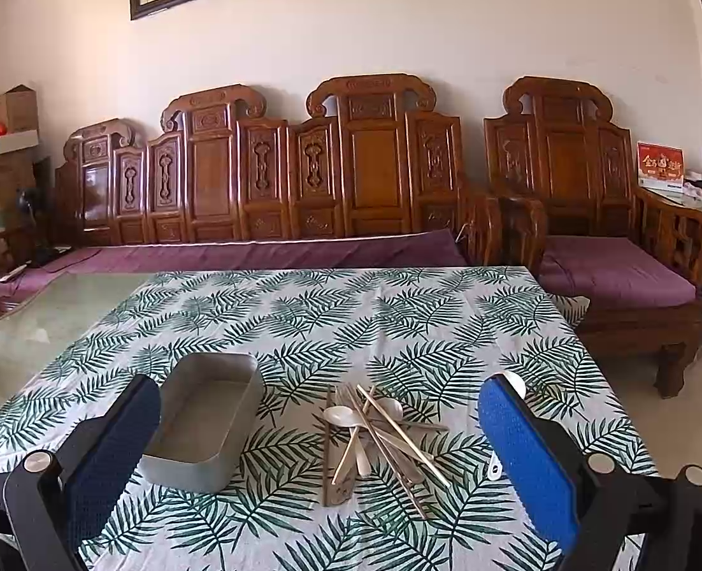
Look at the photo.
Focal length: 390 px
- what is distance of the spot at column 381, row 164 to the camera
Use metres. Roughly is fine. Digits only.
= 1.50
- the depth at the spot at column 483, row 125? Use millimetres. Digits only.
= 1425
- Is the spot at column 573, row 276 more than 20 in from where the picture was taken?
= Yes
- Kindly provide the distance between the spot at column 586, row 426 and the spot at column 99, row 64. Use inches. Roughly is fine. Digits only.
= 92
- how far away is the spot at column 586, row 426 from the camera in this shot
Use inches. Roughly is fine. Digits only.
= 17
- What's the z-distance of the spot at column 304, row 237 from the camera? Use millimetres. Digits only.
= 1598
